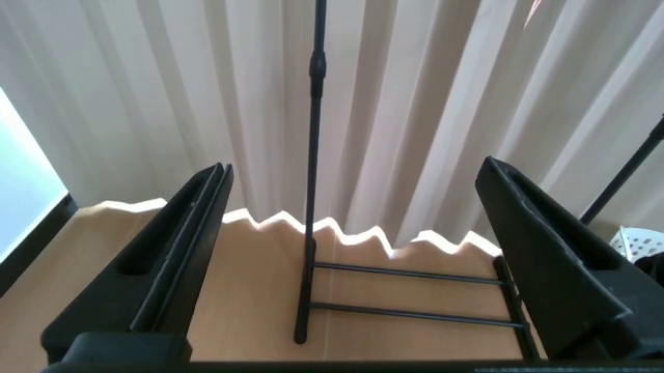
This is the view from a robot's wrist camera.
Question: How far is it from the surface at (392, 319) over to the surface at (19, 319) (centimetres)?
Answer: 124.3

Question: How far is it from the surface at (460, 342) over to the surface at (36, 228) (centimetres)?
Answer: 159.2

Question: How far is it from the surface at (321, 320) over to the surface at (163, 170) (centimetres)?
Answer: 81.2

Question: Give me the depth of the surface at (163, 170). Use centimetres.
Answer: 129.0

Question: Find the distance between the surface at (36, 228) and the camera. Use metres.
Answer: 1.261

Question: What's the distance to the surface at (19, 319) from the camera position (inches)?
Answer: 43.3

